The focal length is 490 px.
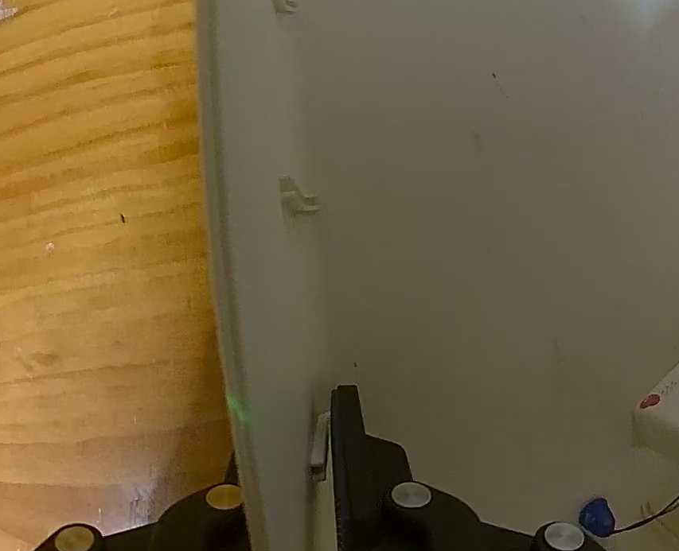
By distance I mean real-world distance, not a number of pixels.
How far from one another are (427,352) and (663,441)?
87mm

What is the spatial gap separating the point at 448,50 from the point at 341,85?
0.114ft

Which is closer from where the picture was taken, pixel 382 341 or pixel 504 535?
pixel 504 535

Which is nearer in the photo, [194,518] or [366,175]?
[194,518]

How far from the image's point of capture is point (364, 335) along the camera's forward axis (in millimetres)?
132

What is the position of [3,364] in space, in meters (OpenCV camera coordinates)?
(-0.108, 0.029, 0.128)

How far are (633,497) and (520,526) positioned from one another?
47mm

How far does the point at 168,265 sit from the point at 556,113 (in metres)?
0.125

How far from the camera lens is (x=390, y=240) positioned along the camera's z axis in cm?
13.2

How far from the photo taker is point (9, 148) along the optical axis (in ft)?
0.413

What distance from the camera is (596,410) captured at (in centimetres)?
13.8

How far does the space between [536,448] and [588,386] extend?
25mm

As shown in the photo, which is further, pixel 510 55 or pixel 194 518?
pixel 510 55

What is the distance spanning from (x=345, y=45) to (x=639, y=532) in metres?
0.197

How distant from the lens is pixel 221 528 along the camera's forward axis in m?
0.070

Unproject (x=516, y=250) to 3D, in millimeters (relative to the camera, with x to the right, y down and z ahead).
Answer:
(51, -7, 134)

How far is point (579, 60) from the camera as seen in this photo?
0.134 meters

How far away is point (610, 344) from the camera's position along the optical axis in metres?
0.137

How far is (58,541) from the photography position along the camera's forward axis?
6.1cm

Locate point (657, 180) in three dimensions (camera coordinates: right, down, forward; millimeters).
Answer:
(108, -32, 137)

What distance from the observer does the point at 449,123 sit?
132 mm
